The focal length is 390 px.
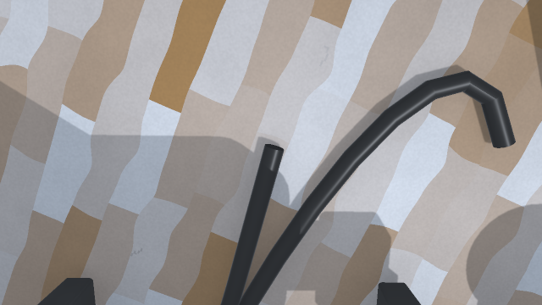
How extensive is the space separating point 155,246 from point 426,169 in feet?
0.275

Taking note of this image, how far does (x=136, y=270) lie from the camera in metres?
0.120

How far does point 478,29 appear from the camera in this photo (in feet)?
0.338

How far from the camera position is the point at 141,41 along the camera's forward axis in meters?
0.104

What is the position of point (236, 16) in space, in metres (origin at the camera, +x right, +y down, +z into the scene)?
(-0.009, -0.036, 0.103)

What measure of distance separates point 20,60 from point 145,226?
0.057 metres

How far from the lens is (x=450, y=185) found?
113 mm

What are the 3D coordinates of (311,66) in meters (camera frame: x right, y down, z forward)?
(0.011, -0.023, 0.106)

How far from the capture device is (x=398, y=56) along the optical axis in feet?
0.344

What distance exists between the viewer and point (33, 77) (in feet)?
0.350

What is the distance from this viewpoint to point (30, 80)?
0.107m

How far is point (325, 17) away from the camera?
4.04 inches

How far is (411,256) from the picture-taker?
11.9 cm

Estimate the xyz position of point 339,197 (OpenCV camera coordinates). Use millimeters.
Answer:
(20, 13, 114)

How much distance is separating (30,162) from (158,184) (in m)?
0.037
